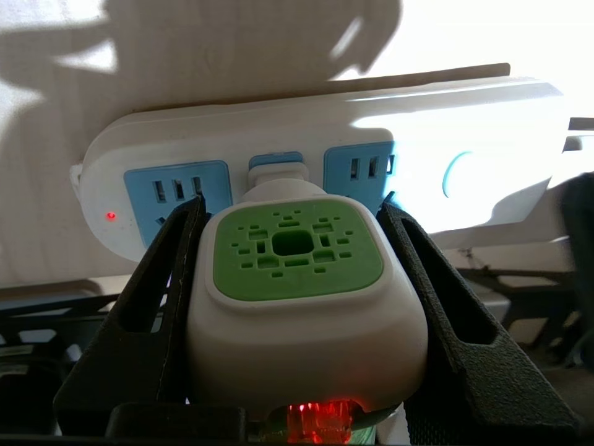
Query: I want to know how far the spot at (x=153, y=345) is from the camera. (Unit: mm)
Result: 72 mm
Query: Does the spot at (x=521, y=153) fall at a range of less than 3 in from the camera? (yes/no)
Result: no
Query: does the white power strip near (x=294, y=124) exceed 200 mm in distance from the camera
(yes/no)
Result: no
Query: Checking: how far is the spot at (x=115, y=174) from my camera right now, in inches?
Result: 5.5 in
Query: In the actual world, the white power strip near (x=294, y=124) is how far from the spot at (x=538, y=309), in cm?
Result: 43.4 cm
